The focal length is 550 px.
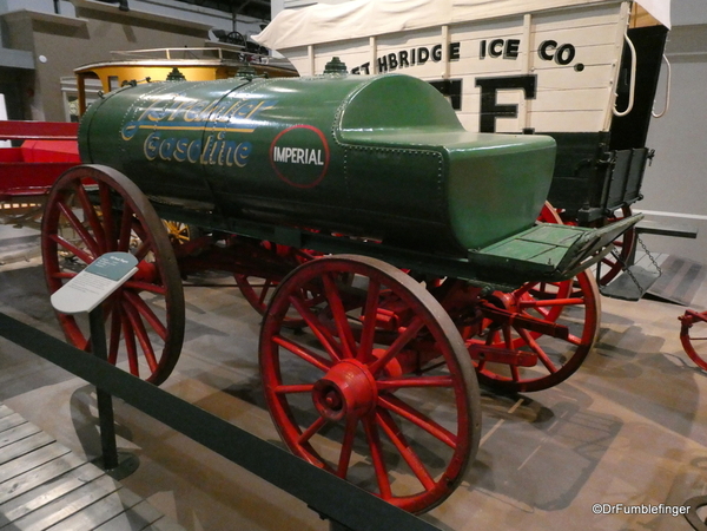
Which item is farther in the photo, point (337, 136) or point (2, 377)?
point (2, 377)

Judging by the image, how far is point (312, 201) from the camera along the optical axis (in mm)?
2418

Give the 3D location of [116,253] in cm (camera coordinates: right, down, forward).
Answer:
(-108, -6, 248)

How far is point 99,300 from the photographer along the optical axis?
221 centimetres

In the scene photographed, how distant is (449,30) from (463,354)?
3.18 meters

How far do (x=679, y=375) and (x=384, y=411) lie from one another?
2.60 meters

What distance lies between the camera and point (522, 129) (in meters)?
4.02

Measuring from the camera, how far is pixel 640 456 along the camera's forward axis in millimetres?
2848

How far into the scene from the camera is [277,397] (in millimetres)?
2465

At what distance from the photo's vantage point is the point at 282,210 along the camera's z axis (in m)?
2.63

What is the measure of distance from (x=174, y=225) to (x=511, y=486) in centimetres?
495

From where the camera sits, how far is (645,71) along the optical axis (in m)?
4.97

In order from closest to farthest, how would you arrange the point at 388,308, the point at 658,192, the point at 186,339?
the point at 388,308 < the point at 186,339 < the point at 658,192

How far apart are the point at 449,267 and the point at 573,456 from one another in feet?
4.62

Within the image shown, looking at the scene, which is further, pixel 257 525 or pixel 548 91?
pixel 548 91

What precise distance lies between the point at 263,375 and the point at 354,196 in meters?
0.90

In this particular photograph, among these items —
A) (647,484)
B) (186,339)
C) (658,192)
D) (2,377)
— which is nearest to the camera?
(647,484)

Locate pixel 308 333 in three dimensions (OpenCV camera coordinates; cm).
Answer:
(-37, 55, 447)

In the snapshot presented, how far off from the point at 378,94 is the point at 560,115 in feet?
6.65

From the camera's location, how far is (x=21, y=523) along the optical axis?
218 centimetres

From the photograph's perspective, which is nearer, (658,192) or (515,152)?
(515,152)

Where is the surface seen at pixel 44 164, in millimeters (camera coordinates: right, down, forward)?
(-2532, -825, 4473)

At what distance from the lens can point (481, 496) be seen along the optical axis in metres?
2.53
